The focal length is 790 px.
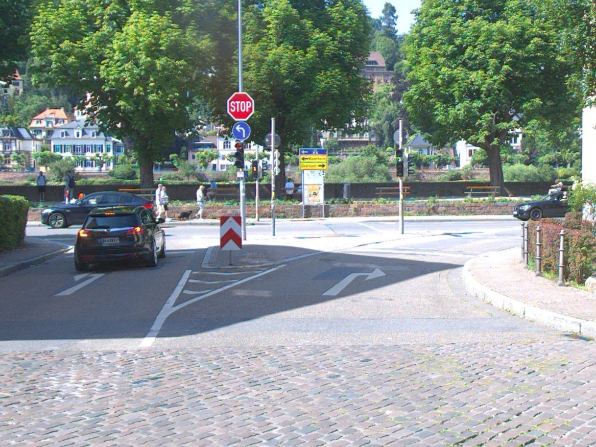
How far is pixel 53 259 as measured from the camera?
926 inches

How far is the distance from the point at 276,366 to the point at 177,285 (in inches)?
317

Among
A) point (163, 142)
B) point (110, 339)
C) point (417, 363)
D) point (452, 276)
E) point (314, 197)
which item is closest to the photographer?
point (417, 363)

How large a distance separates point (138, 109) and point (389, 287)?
1373 inches

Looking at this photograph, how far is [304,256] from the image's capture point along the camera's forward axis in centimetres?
2108

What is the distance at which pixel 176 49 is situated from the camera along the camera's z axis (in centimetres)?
4235

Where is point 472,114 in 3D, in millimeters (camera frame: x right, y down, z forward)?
(10607, -6299, 47368)

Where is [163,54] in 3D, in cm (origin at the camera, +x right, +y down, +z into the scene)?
(-716, -859, 4277)

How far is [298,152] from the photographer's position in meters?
42.3

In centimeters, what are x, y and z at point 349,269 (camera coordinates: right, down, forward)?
(116, 99, 1768)

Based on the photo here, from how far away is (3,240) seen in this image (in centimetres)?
2446

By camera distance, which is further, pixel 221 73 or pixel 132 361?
pixel 221 73

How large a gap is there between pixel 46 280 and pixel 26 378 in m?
10.5

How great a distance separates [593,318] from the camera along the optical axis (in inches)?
375

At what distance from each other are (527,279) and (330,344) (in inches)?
251

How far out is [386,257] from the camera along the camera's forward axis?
21.1m

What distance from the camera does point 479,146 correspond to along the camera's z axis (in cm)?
5147

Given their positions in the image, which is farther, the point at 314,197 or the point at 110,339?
the point at 314,197

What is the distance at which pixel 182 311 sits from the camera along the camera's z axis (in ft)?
38.4

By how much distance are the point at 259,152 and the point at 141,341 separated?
31.3 meters

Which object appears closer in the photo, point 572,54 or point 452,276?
point 572,54

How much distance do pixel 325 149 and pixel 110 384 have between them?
35.8 meters

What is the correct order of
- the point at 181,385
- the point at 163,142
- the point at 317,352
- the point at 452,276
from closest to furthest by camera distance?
the point at 181,385 → the point at 317,352 → the point at 452,276 → the point at 163,142
